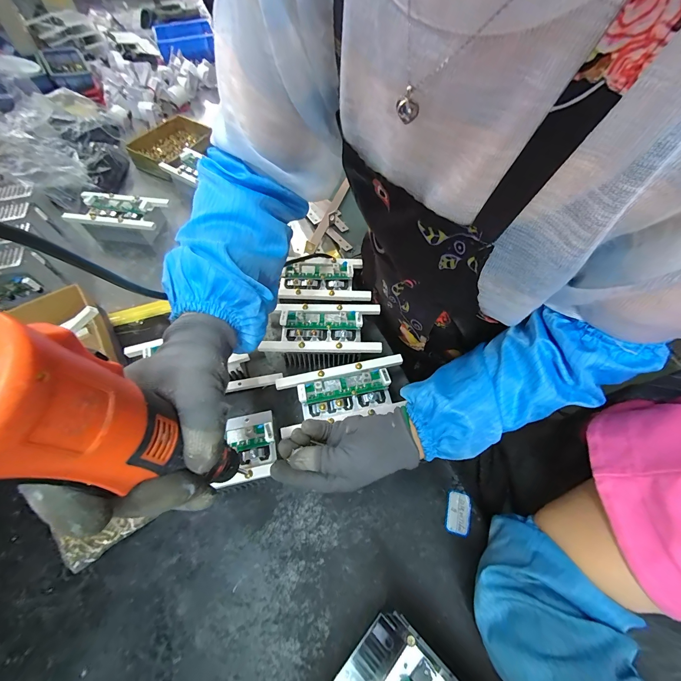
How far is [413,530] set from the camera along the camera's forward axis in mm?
378

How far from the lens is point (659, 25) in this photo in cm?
10.6

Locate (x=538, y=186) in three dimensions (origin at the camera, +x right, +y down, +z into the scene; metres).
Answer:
(0.107, -0.083, 0.165)

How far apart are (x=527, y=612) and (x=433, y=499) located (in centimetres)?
15.3

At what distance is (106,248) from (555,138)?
2.508 ft

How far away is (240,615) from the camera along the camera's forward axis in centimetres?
33.7

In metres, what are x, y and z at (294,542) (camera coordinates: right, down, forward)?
(-0.056, 0.245, 0.371)

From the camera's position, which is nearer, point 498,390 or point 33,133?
point 498,390

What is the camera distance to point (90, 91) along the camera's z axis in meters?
0.870

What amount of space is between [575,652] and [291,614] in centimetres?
26.5

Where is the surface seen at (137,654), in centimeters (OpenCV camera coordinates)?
(-21.2, 32.7, 31.8)

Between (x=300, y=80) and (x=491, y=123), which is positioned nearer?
(x=491, y=123)

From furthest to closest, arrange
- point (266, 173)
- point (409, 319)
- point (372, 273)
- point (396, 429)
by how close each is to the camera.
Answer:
1. point (372, 273)
2. point (409, 319)
3. point (396, 429)
4. point (266, 173)

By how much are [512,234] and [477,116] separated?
77 mm

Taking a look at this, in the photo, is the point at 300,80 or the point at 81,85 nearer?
the point at 300,80

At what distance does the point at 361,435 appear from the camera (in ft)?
1.077

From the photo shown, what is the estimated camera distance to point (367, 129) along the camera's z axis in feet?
0.704

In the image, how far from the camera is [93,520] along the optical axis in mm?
134

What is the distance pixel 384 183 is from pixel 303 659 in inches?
18.37

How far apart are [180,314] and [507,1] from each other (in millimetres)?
258

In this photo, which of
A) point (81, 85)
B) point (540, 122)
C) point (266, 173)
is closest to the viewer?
point (540, 122)

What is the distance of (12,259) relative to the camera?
1.635ft

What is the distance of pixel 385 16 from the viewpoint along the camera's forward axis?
0.512 ft
